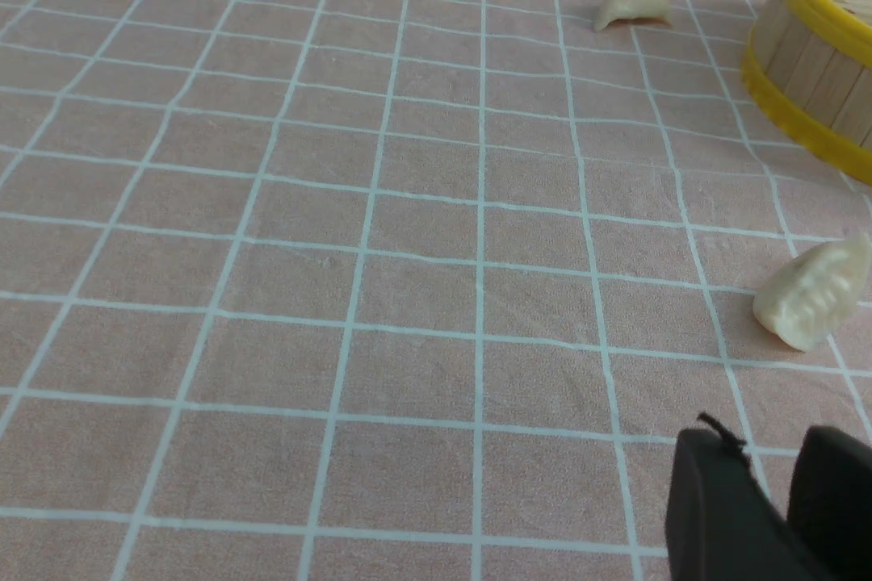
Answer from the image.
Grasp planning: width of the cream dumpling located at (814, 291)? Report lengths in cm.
3.2 centimeters.

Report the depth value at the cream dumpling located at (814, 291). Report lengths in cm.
30.4 centimeters.

